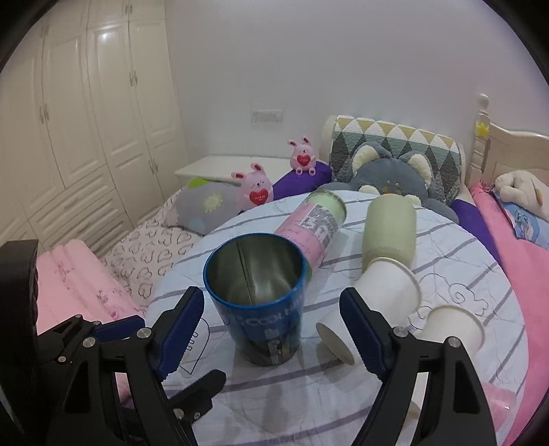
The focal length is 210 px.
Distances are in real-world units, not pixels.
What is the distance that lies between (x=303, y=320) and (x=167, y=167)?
76.43 inches

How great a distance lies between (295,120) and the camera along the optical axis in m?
1.154

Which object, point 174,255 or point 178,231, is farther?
point 178,231

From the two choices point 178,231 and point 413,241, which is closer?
point 413,241

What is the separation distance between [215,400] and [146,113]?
194.0 centimetres

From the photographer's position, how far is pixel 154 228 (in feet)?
3.855

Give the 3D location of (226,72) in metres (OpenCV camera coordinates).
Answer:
(-0.309, -1.140, 1.134)

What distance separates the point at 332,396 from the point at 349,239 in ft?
0.712

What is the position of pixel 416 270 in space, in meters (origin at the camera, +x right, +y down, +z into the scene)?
(0.196, 0.048, 0.234)

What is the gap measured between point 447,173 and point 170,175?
207.3cm

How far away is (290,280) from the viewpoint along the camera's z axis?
0.151m

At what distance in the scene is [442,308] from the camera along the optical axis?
13.4 centimetres

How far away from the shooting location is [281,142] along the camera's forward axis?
130.2 cm

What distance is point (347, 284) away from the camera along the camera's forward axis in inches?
9.29

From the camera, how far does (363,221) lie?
33.0 cm

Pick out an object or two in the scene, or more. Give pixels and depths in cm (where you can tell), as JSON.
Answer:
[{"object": "pink-labelled canister", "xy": [314, 225], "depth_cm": 23.5}, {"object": "grey plush", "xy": [394, 172], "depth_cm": 71.1}, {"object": "grey flowered pillow", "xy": [206, 206], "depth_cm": 105.0}, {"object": "pale green tumbler", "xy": [389, 230], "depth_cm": 22.1}, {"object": "diamond-patterned cushion", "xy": [394, 141], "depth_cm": 77.6}, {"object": "blue cup", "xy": [263, 298]}]

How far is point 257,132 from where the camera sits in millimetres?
1344

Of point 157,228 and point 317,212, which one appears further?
point 157,228
